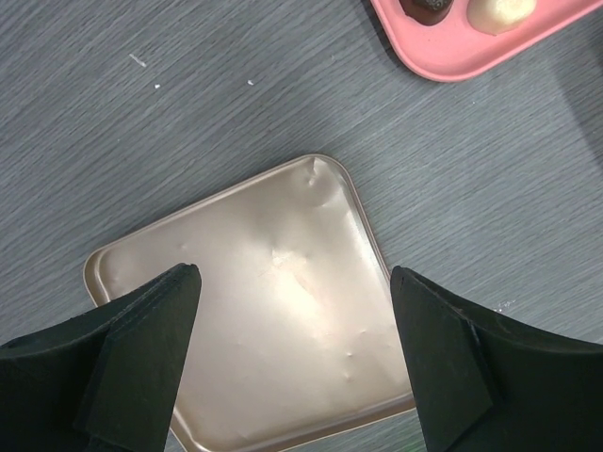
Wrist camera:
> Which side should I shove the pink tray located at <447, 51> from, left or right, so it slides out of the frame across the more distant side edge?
right
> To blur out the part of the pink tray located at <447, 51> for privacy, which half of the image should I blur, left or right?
right
